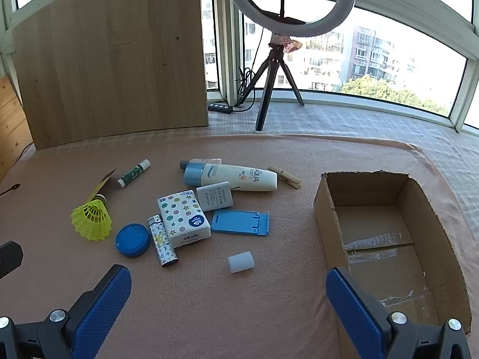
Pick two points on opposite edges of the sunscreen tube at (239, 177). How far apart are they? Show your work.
True span ≈ 14.6 cm
Edge pixels: (184, 173), (277, 181)
Span in the image = √((277 − 184)² + (181 − 173)²) = 93 px
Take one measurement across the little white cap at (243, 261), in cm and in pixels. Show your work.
True span ≈ 3.1 cm
Edge pixels: (228, 266), (253, 258)
Span in the image = √((253 − 228)² + (266 − 258)²) = 26 px
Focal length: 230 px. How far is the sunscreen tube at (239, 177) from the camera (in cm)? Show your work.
Distance from the camera = focal length × true span ÷ span in the image = 230 × 14.6 ÷ 93 = 36.1 cm
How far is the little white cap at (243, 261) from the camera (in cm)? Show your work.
Distance from the camera = focal length × true span ÷ span in the image = 230 × 3.1 ÷ 26 = 27.4 cm
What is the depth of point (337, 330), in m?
0.211
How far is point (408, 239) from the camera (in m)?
0.271
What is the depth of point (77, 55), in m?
0.381
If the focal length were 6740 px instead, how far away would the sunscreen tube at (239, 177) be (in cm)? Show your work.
Distance from the camera = focal length × true span ÷ span in the image = 6740 × 14.6 ÷ 93 = 1058.1 cm
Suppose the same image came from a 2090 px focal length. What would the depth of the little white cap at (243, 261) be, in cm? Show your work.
Distance from the camera = focal length × true span ÷ span in the image = 2090 × 3.1 ÷ 26 = 249.2 cm
